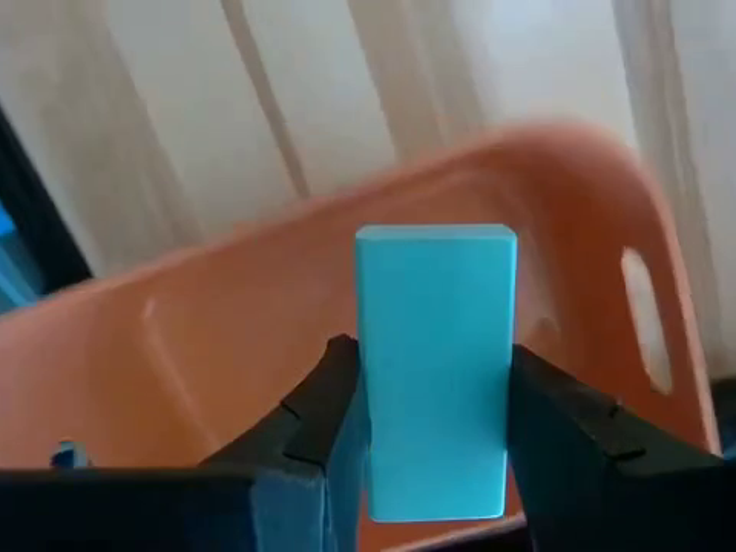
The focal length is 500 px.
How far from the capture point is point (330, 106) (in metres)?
0.19

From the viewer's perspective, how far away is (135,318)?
8.57 inches

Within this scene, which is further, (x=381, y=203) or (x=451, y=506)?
(x=381, y=203)

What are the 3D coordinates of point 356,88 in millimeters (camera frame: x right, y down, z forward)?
(-4, -70, 188)

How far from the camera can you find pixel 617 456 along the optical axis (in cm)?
6.0

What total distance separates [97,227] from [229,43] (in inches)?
3.67

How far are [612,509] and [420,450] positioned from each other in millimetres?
43

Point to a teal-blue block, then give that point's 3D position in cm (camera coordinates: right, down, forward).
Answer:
(436, 368), at (1.3, 1.7, 9.2)

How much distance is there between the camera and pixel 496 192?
0.20m

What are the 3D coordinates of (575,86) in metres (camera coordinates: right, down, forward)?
(0.077, -0.070, 0.183)

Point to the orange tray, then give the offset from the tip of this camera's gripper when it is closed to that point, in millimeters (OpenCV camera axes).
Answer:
(197, 353), offset (-90, 15, 115)

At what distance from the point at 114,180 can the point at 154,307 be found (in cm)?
5.5

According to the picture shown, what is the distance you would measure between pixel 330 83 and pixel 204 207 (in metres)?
0.07

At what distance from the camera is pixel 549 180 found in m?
0.18

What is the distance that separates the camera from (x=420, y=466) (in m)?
0.10

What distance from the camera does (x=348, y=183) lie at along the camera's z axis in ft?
0.65

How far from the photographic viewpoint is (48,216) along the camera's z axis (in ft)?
0.69

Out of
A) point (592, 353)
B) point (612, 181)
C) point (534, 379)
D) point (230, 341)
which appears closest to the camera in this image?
point (534, 379)

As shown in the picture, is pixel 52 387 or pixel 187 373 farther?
pixel 187 373
